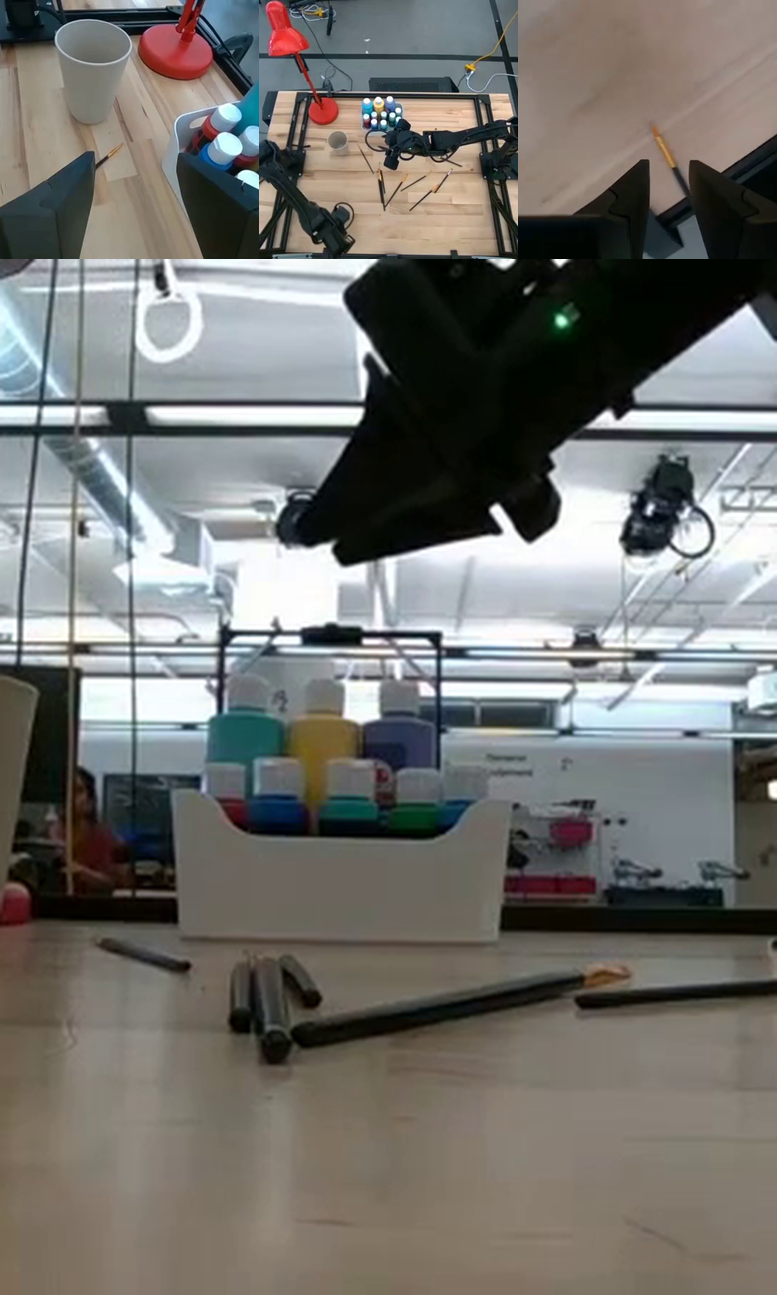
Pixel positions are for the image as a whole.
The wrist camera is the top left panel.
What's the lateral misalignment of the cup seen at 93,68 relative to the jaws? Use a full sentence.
The lateral offset of the cup seen at 93,68 from the gripper fingertips is 3.7 centimetres to the left.
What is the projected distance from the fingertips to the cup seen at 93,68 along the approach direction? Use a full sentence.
To be level with the cup seen at 93,68, the gripper must still advance 15.6 centimetres.
